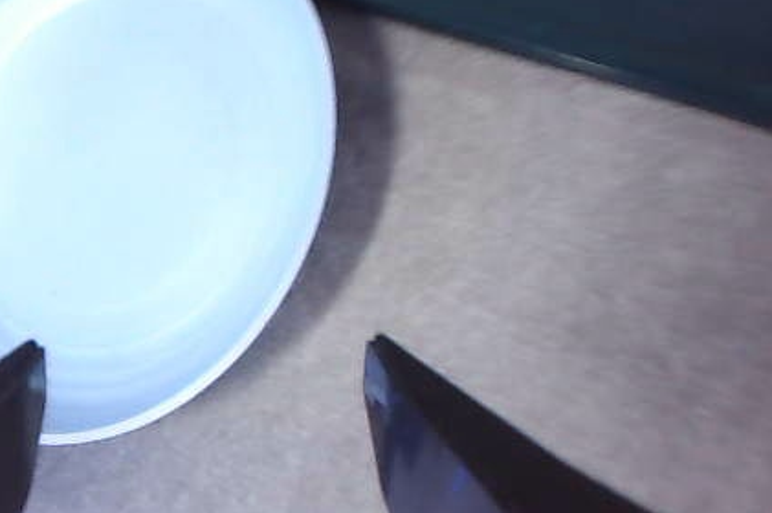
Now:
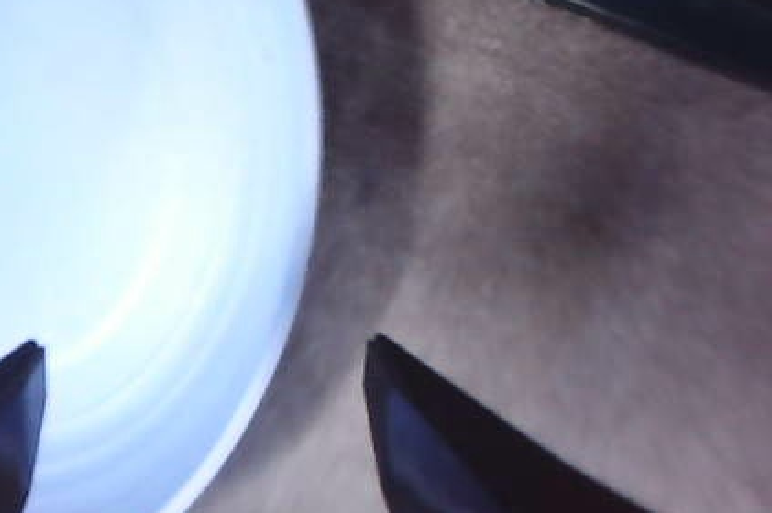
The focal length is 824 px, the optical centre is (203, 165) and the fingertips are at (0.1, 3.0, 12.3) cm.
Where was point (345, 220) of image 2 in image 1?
[346, 177]
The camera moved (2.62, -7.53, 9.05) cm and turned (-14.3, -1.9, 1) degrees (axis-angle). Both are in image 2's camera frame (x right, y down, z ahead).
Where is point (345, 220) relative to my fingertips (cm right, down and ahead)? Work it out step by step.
Same point in image 1: (346, 177)
Lens distortion: small
Corrected for the turn = (346, 177) rotated by (14.3, 1.9, -1) degrees = (377, -36)
Parallax in y = -36 - 220 = -256 px
Pixels from centre = -36 - 165 = -201 px
Depth = (focal length · move down - pixels from centre · move ahead) / parallax = (824 · (-7.53) - (-201) · 9.05) / (-256) = (-6204.72 - (-1819.05)) / (-256) = -4385.67 / (-256) = 17.1 cm
Right of the camera = (x - centre x) · depth / focal length = (345 - 203) · 17.1 / 824 = 2.9 cm
Down from the camera = (y - centre y) · depth / focal length = (220 - 165) · 17.1 / 824 = 1.1 cm
Offset = (right, down, depth) - fingertips = (2.9, 1.1, 17.1) - (0.1, 3.0, 12.3) = (2.8, -1.9, 4.8) cm
Would the fingertips close on that exact spot? no
